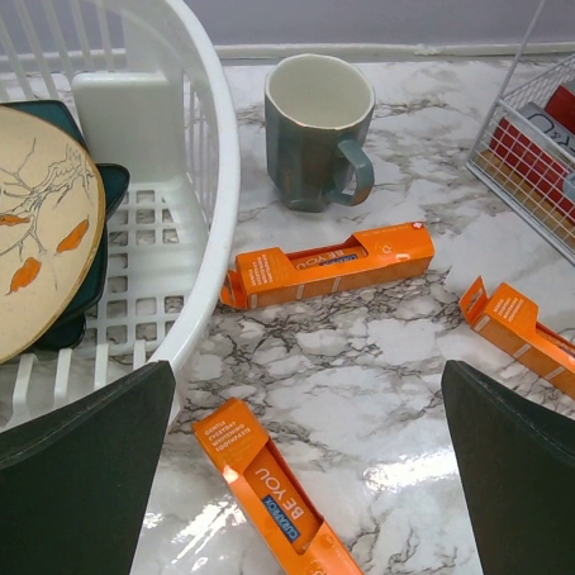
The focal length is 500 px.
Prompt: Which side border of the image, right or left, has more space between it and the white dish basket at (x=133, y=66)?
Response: Right.

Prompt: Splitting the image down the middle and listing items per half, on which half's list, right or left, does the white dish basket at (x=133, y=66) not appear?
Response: Right.

